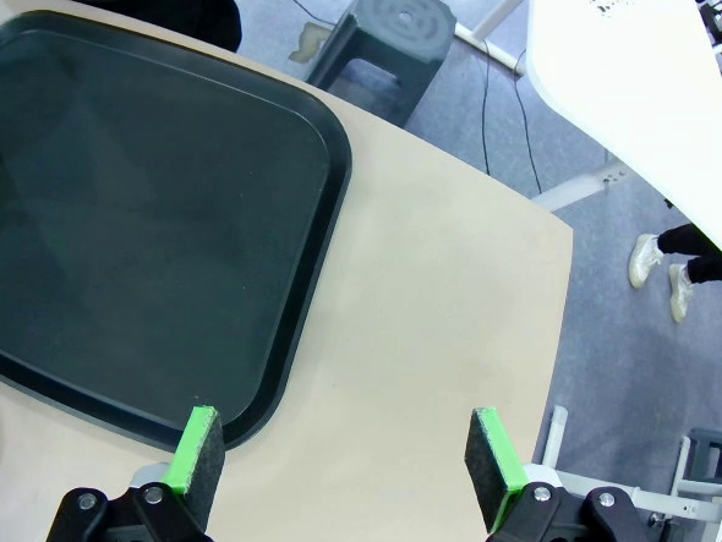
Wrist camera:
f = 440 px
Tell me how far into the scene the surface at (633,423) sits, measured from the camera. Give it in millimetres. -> That's 1457 mm.
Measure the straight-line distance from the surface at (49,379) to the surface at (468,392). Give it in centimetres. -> I'd say 30.3 cm.
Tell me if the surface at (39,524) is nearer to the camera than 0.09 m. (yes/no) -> No
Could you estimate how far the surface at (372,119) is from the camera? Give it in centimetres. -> It's roughly 34.7 cm from the lens.
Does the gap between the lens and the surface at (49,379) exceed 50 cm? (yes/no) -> No
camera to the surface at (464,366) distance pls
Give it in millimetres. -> It's 334 mm away.
